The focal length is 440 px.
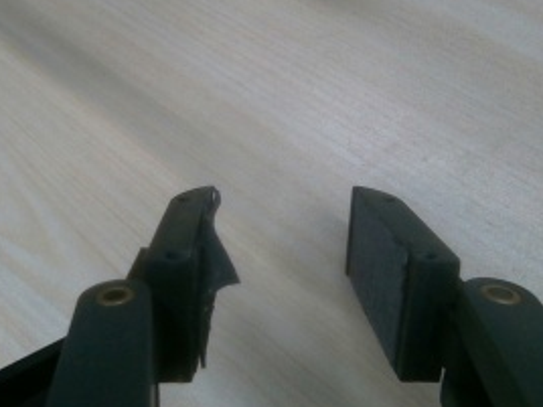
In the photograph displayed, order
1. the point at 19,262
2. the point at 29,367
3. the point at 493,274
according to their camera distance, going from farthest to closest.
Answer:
the point at 19,262 → the point at 493,274 → the point at 29,367

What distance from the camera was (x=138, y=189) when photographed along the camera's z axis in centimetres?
13.9

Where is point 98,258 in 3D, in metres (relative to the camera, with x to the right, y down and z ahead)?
(-0.055, 0.017, 0.137)

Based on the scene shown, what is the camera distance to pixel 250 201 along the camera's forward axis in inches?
5.22

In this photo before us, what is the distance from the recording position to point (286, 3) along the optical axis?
14.1 centimetres

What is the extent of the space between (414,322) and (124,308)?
0.155ft

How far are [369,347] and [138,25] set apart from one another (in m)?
0.127

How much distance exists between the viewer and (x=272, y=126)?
0.135m

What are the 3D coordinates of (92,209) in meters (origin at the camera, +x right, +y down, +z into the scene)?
(-0.059, 0.002, 0.140)

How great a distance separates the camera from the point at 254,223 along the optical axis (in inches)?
5.17

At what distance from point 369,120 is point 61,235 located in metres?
0.104

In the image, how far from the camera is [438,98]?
12.9 cm

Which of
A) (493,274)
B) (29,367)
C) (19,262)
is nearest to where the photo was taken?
(29,367)

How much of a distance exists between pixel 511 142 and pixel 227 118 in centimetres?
8.1

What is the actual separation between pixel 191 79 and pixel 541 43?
10.3 centimetres

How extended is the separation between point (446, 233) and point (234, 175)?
2.46 inches

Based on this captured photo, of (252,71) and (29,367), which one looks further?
(252,71)

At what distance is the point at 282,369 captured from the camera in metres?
0.123

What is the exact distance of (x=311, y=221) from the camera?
5.07 inches

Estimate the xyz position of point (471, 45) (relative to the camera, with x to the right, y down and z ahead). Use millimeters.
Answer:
(58, -46, 130)

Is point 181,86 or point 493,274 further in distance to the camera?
point 181,86

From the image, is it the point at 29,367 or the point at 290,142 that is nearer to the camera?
the point at 29,367

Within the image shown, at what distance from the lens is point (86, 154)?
0.143 metres
